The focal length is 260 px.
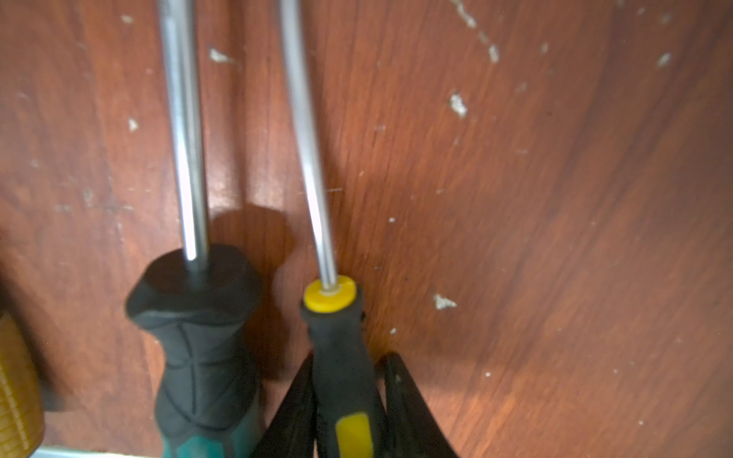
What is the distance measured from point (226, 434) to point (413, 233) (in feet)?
0.231

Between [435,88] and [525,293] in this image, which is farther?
[525,293]

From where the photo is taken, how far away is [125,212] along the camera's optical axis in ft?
0.230

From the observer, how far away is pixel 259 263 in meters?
0.076

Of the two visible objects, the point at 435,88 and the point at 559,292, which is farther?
the point at 559,292

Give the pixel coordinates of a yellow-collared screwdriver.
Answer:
(341,348)

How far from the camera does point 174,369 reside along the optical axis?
62mm

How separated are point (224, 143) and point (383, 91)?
4.1 centimetres

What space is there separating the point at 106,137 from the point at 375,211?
69 mm

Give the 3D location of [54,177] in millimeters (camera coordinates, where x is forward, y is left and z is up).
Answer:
(67, 79, 12)

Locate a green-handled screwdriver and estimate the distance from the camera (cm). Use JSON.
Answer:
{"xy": [198, 337], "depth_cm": 5.8}

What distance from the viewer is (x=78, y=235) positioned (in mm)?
73

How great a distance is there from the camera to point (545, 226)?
0.074 m

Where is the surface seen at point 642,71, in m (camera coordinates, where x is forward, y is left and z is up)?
(0.060, -0.066, 0.034)

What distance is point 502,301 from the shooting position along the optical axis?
8.3 centimetres

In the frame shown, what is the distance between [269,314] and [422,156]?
6.5 centimetres

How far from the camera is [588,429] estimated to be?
10.9 centimetres

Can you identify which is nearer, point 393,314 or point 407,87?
point 407,87

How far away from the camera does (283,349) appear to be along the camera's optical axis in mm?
89
